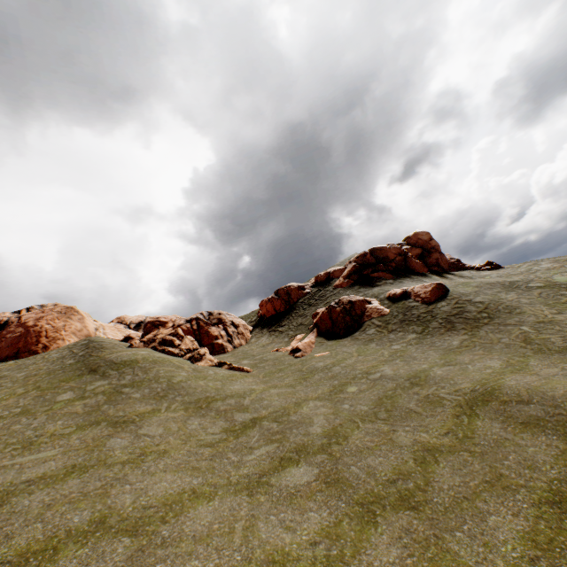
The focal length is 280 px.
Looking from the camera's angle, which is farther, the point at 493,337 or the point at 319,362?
the point at 319,362

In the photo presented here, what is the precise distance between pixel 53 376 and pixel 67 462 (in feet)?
35.9

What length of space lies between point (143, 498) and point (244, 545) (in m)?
3.55

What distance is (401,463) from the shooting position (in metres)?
8.98

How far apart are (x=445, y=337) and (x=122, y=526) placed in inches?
761

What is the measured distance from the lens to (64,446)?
1096 centimetres

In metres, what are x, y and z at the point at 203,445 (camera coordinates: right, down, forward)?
(-3.18, 6.42, 11.26)

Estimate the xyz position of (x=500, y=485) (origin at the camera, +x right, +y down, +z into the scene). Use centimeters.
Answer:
(581, 539, 758)

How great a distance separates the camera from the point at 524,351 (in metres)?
14.8

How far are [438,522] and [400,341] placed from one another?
48.0ft

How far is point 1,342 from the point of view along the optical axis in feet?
85.9

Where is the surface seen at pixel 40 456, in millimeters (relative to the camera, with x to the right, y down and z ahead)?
(-8927, 6358, 10406)

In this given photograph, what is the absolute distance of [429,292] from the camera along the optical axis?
955 inches

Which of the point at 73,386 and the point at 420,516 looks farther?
the point at 73,386

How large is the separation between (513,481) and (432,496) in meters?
2.19

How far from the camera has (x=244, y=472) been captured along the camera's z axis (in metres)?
9.51

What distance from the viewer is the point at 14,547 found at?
266 inches

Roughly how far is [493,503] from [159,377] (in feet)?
53.7

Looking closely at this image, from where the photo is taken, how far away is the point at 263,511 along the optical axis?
25.6 feet

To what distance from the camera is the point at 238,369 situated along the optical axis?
21391 millimetres

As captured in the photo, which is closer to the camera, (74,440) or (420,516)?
(420,516)

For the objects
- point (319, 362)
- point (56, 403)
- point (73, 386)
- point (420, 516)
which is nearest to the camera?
point (420, 516)

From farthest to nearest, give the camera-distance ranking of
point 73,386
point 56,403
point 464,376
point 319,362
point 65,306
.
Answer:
point 65,306
point 319,362
point 73,386
point 56,403
point 464,376
